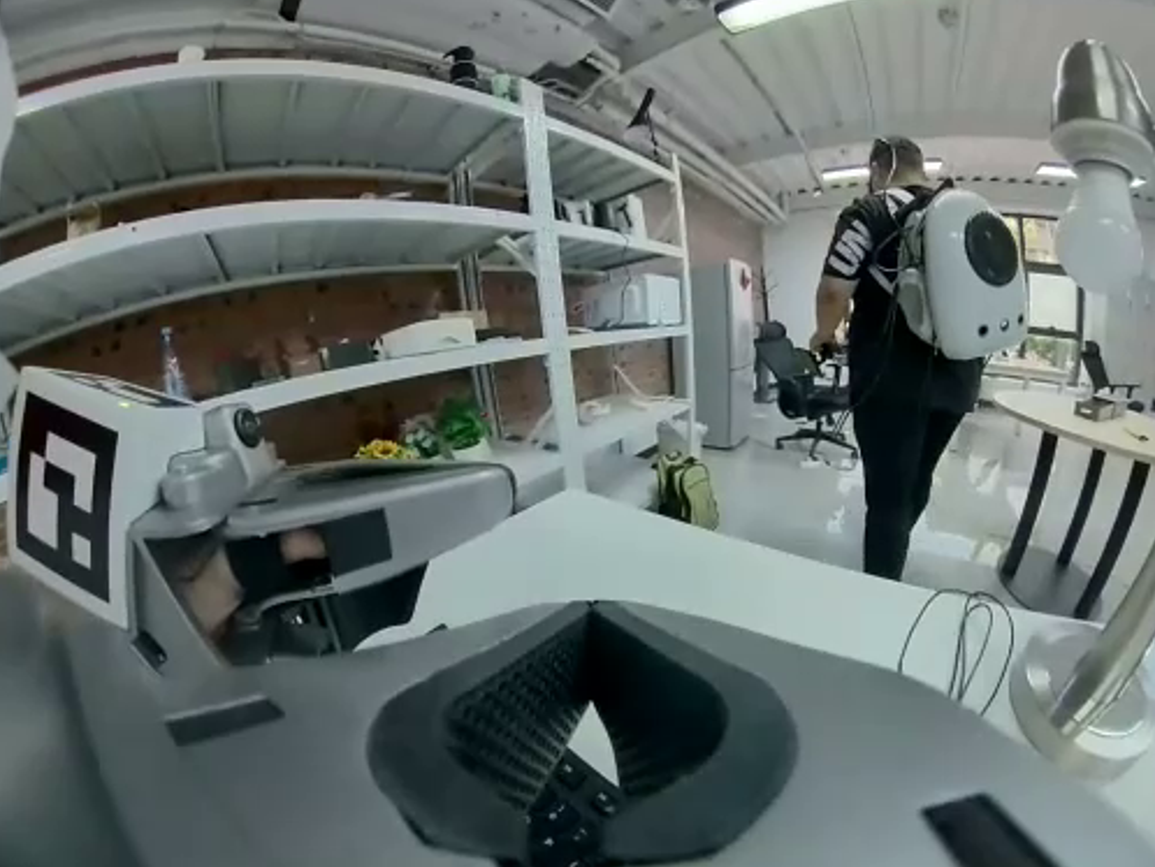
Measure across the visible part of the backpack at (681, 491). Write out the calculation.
Physical span ≈ 28.4 cm
Edge pixels: (656, 493), (712, 490)
Apparent span = sqrt((712 - 656)^2 + (493 - 490)^2) = 56 px
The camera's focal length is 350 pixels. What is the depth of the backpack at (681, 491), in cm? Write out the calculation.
Depth = focal length * physical span / apparent span = 350 * 28.4 / 56 = 177.5 cm
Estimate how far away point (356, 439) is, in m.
1.295
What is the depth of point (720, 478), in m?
2.346
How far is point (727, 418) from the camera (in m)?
2.724
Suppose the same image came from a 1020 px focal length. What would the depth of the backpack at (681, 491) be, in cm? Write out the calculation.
Depth = focal length * physical span / apparent span = 1020 * 28.4 / 56 = 517.3 cm
